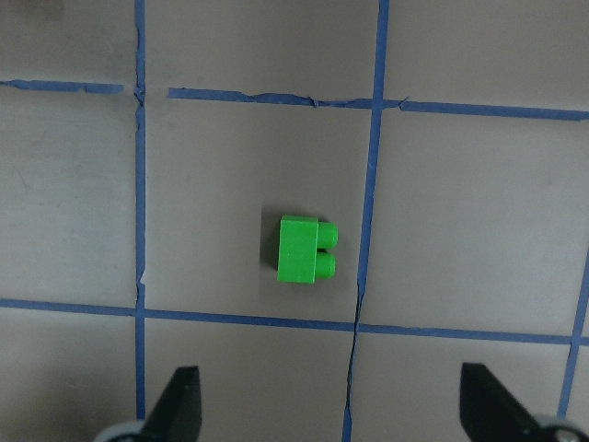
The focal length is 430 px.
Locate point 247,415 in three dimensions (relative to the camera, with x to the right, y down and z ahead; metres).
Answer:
(-0.058, 0.228, 0.501)

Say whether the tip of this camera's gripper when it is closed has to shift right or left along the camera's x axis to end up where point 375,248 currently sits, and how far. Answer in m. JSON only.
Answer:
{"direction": "right", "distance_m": 0.072}

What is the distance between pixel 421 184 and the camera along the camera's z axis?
1.451ft

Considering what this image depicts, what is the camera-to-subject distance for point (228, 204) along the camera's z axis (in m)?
0.453

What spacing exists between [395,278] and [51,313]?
387 mm

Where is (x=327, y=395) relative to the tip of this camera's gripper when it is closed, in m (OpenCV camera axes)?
(0.024, 0.143, 0.331)

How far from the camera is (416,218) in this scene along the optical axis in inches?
17.67

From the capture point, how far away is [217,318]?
0.478 meters

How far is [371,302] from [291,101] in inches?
9.04

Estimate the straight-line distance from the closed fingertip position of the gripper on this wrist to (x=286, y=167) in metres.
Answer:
0.306

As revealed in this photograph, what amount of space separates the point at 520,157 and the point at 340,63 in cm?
20.5

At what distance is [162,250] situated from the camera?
1.528 ft

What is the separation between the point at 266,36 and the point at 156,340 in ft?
1.143

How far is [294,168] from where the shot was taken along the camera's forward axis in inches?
17.46

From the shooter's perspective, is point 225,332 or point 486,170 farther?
point 225,332

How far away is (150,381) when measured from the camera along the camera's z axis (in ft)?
1.629

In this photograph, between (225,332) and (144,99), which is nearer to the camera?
(144,99)

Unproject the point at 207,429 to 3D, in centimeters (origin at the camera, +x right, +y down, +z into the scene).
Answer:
(-10.5, 24.7, 50.6)

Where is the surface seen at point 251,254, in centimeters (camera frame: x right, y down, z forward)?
(-4.8, 3.6, 46.2)

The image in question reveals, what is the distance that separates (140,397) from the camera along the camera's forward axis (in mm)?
502

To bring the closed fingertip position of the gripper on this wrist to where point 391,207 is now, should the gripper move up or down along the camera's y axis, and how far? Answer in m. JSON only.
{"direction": "up", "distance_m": 0.072}

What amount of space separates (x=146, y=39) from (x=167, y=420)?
1.334ft

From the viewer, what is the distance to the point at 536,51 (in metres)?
0.414

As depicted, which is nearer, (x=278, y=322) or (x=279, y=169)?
(x=279, y=169)

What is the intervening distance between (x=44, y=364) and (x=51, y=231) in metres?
0.161
